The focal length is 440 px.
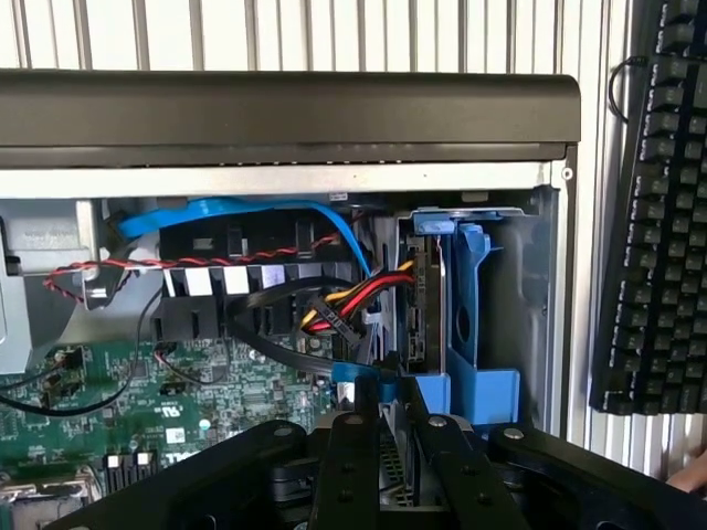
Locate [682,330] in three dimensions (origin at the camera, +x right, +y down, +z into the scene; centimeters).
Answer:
(26.7, 5.0, 34.9)

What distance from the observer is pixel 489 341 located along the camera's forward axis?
25.7 centimetres

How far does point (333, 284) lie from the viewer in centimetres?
23.1

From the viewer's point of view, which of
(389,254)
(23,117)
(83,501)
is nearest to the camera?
(23,117)

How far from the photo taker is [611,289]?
0.358 metres

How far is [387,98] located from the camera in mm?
168

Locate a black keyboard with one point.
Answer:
(657,210)

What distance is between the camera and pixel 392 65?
333mm

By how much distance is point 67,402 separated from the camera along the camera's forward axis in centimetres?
31.2

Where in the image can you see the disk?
(389, 468)

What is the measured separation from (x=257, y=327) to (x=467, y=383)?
0.390 ft

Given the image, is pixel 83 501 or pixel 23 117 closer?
pixel 23 117

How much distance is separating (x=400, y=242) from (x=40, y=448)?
0.314 metres

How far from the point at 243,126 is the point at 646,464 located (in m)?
0.459

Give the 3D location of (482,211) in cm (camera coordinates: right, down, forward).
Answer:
(5.8, -2.6, 19.7)

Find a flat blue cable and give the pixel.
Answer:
[238,208]

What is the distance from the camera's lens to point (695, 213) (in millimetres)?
336

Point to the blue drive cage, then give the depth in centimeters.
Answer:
(484, 395), 20.3 centimeters

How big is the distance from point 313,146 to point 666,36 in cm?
32.2

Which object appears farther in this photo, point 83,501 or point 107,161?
point 83,501

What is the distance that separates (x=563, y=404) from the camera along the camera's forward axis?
0.195 m
